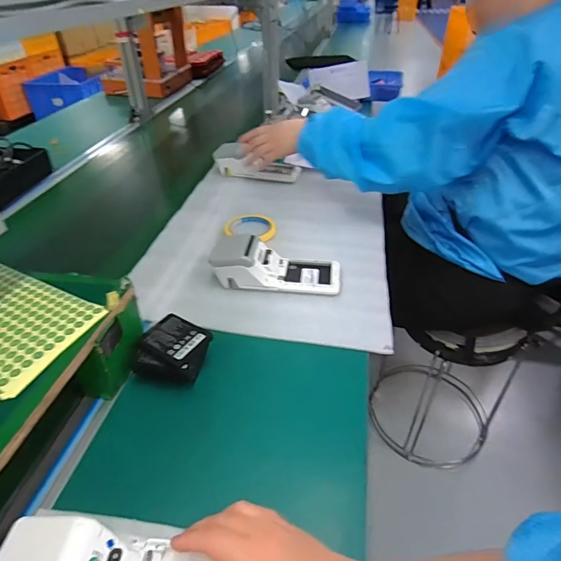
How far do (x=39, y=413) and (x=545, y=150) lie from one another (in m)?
0.789

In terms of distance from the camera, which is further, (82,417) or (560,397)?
(560,397)

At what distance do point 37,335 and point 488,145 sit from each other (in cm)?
72.2

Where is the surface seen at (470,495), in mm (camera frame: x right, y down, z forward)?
(566, 639, 1182)

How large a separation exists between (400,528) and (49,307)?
121.0cm

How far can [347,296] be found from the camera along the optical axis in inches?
24.30

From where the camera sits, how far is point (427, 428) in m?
1.242

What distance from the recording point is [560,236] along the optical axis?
2.315 feet

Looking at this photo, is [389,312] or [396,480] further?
[396,480]

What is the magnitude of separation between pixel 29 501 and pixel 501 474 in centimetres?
124.6

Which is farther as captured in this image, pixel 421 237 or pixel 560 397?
pixel 560 397

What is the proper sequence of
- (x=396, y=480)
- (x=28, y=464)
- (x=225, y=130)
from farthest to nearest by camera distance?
1. (x=225, y=130)
2. (x=396, y=480)
3. (x=28, y=464)

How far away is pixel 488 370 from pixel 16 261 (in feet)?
4.909

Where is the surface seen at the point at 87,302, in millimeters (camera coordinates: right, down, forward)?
(-219, 25, 452)

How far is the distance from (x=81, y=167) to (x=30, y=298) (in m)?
0.737

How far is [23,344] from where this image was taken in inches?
15.87

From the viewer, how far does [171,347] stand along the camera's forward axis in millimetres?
479

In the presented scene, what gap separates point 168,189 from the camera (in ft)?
4.405

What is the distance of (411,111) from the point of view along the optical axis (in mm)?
629

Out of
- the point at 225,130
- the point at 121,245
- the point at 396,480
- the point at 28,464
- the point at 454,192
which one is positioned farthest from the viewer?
the point at 225,130

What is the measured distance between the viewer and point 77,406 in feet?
1.557

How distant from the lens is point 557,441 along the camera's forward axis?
1177 mm

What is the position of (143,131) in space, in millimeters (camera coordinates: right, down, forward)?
(-457, -494, 1322)
